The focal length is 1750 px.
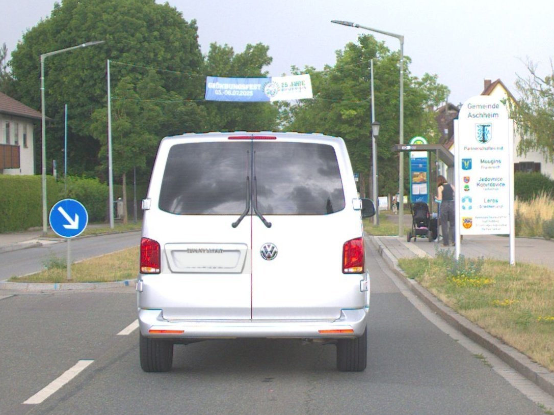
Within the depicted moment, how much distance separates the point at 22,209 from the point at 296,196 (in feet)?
168

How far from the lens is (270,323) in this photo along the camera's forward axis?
1331 cm

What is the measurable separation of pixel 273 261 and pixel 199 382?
1130mm

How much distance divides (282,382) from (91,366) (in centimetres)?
202

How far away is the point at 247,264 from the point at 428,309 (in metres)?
9.11

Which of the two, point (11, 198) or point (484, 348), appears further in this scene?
point (11, 198)

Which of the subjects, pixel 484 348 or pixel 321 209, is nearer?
pixel 321 209

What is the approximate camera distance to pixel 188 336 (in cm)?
1331

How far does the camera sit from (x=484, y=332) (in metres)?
17.5

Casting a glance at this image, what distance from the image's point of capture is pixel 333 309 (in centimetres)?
1335

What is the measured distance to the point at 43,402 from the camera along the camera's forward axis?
12.4m

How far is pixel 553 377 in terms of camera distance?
13259 mm

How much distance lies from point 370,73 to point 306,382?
207 feet

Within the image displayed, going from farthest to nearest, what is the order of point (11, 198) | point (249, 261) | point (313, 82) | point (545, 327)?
point (313, 82) → point (11, 198) → point (545, 327) → point (249, 261)

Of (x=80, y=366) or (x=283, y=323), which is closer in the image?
(x=283, y=323)

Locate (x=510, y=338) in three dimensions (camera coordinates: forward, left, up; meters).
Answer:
(16.38, -2.20, -1.23)

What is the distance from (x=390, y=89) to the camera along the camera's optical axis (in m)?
76.2

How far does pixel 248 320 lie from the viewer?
1335 centimetres

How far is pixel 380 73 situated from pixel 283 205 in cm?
6375

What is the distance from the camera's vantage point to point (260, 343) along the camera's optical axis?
43.7 feet

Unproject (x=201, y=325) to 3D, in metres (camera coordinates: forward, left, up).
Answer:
(13.34, 0.57, -0.89)

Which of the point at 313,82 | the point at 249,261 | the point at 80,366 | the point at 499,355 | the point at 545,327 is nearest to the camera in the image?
the point at 249,261

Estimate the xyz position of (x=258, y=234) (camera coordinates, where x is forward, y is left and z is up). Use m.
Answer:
(13.36, 0.14, -0.21)
